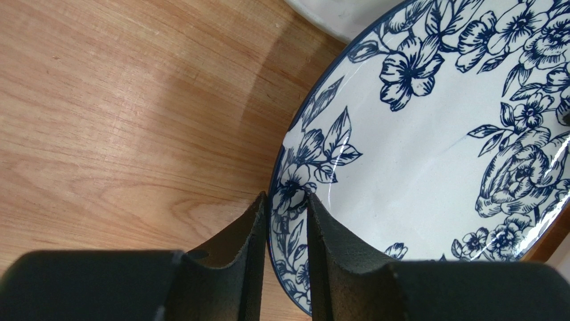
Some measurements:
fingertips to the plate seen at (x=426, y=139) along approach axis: 35 mm.
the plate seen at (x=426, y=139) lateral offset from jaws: 79 mm to the right.
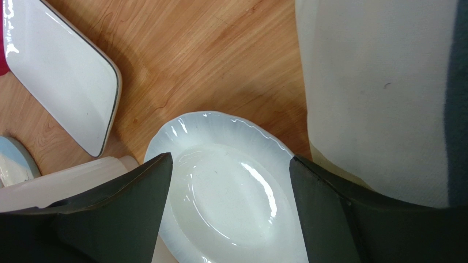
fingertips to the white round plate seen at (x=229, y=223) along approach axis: 9 mm.
